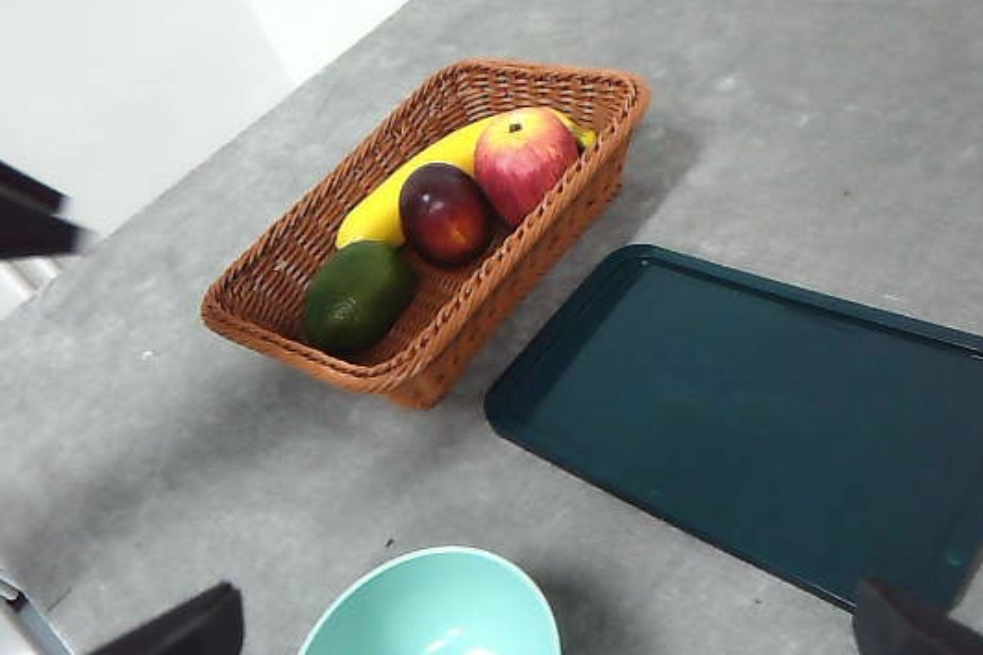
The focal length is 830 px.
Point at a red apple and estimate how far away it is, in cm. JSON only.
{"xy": [524, 160], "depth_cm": 52.4}
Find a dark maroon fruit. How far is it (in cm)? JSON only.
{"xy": [443, 211], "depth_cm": 53.0}
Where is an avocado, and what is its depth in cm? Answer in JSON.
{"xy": [358, 296], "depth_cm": 52.6}
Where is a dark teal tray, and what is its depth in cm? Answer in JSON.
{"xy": [774, 419], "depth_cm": 43.0}
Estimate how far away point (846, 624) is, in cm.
35.9
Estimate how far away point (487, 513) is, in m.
0.45
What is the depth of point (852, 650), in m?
0.35
